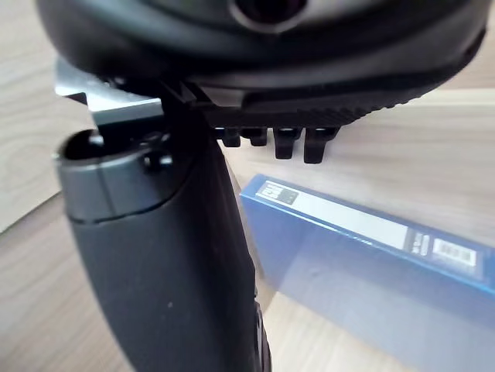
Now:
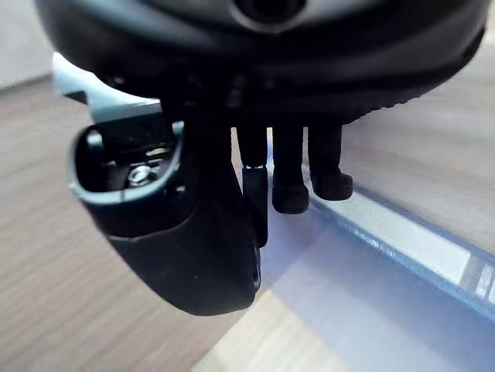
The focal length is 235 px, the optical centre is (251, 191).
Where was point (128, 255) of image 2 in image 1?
on the gripper
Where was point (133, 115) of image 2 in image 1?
on the gripper
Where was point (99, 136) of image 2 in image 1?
on the gripper
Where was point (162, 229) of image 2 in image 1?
on the gripper
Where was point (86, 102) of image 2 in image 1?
on the gripper
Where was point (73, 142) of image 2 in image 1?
on the gripper
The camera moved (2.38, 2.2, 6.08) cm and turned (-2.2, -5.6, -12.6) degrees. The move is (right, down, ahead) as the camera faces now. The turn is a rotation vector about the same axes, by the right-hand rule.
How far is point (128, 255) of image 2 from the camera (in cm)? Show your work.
In image 1: it moves with the camera, so can't triangulate
Estimated depth: about 5.5 cm
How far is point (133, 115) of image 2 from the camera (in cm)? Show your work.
In image 1: it moves with the camera, so can't triangulate
Estimated depth: about 4.8 cm
